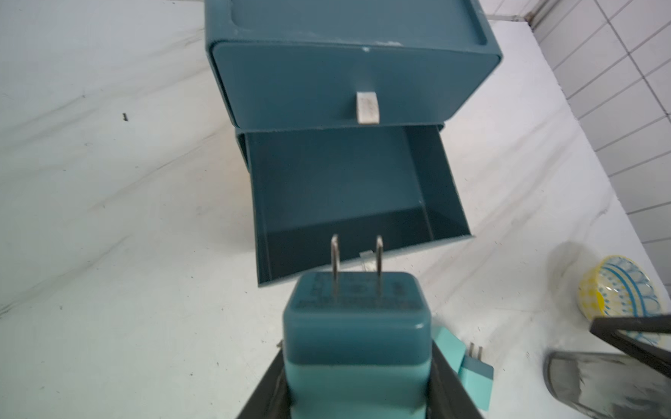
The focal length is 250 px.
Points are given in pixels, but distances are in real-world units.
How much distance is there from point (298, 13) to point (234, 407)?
1.066ft

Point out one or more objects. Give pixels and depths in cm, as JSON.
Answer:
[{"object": "open drawer", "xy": [441, 188], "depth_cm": 25.3}]

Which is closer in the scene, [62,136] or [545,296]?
[62,136]

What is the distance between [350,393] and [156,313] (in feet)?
0.931

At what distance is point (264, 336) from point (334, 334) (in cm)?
25.6

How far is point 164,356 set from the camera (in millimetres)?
269

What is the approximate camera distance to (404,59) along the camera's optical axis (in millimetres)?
156

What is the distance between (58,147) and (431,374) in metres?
0.426

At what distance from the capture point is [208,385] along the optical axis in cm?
26.9

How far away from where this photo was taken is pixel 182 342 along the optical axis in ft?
0.901

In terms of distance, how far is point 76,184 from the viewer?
0.984ft

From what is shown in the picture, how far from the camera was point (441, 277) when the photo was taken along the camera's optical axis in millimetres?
346

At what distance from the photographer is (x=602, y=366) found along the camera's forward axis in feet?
0.894

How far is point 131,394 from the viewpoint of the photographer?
0.257 metres

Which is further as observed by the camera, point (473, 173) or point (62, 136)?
point (473, 173)

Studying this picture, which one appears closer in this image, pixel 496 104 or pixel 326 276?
pixel 326 276

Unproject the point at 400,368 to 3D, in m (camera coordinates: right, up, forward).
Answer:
(0.018, -0.040, 0.068)

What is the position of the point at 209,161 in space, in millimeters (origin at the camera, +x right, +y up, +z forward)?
(-157, 57, 333)
